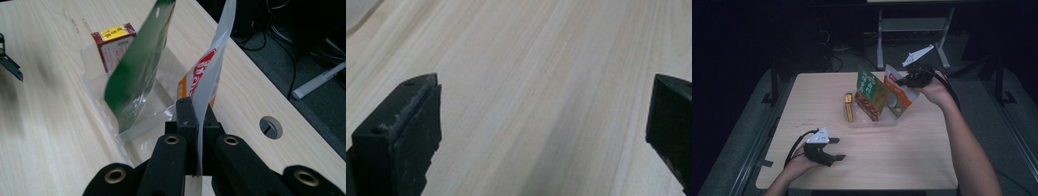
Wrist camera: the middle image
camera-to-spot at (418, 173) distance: 0.08 m
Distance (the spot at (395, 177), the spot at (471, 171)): 0.08 m
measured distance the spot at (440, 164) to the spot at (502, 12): 0.10 m
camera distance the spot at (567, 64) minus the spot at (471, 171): 0.03 m
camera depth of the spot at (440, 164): 0.15 m
